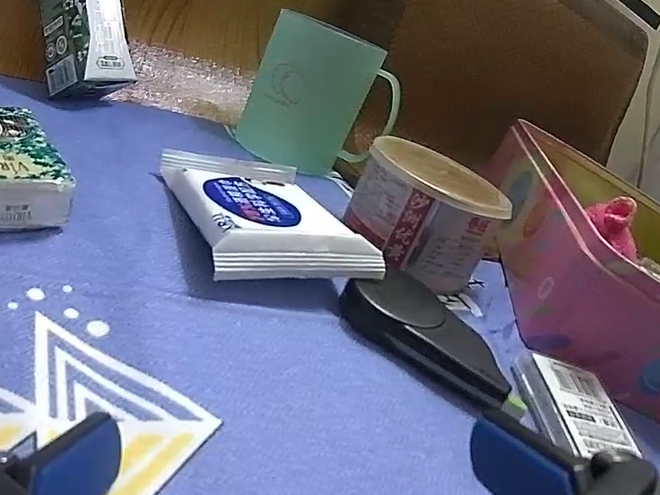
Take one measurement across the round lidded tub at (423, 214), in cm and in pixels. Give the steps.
Real size: about 7.5 cm
Opposite edges: (359, 182), (483, 249)
Size in the image = sqrt((483 - 359)^2 + (249 - 182)^2) = 141 px
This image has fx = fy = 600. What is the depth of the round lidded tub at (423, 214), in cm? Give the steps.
Distance = focal length * real size / size in the image = 600 * 7.5 / 141 = 31.9 cm
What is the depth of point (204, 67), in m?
0.45
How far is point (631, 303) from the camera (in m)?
0.28
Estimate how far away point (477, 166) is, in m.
0.56
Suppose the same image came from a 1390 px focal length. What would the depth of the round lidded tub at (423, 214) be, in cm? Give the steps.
Distance = focal length * real size / size in the image = 1390 * 7.5 / 141 = 73.9 cm
